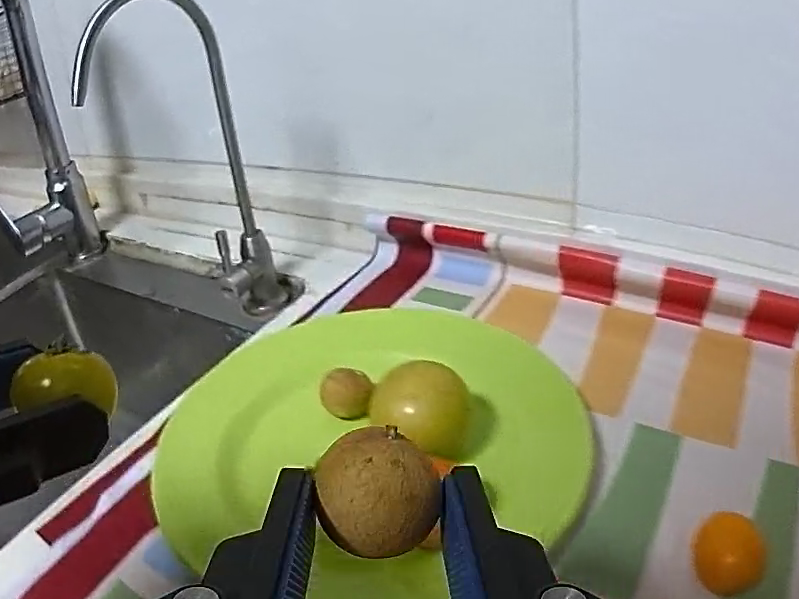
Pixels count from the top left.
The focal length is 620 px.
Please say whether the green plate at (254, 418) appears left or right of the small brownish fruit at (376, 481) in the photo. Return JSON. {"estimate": "left"}
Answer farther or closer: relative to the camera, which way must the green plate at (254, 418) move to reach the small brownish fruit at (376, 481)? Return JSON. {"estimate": "closer"}
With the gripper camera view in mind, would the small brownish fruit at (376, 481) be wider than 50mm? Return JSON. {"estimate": false}
